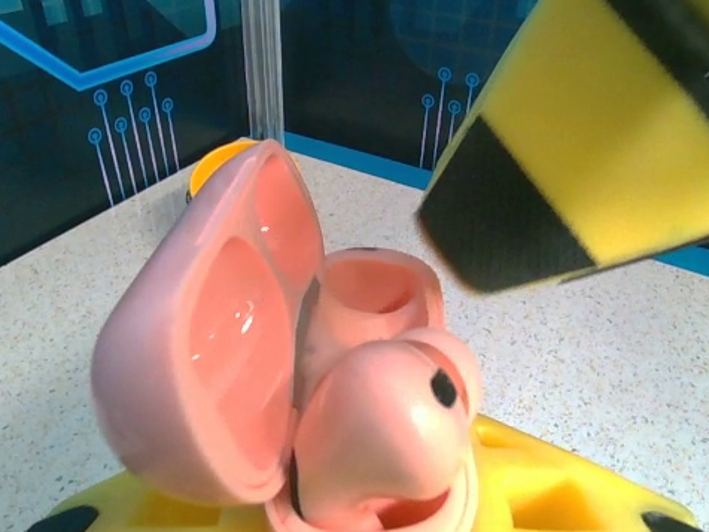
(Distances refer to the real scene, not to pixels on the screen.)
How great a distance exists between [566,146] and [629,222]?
0.015 meters

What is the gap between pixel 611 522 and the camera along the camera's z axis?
60mm

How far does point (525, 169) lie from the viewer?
3.42 inches

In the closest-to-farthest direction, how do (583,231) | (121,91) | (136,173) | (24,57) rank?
(583,231) → (24,57) → (121,91) → (136,173)

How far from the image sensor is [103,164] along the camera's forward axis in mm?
662

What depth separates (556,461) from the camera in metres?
0.071

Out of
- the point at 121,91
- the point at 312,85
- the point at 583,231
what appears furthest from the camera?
the point at 312,85

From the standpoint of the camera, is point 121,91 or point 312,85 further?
point 312,85

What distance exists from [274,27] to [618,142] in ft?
2.539

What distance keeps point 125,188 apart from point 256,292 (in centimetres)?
69.7

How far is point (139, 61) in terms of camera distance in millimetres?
658

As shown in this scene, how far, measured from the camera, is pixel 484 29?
2.147ft

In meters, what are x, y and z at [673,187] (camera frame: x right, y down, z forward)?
(0.050, -0.012, 0.089)

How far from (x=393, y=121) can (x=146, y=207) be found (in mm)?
340

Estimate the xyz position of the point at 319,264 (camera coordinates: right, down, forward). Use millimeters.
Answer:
(-6, 0, 92)

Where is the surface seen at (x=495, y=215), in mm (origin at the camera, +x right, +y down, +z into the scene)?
(21, -8, 85)

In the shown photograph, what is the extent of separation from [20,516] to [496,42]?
629mm

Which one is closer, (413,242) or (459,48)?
(413,242)

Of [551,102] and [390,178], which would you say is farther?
[390,178]

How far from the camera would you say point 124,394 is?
45 millimetres

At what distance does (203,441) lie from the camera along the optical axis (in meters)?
0.044

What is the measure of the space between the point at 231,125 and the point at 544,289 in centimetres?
50.2

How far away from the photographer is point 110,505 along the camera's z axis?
0.066 meters
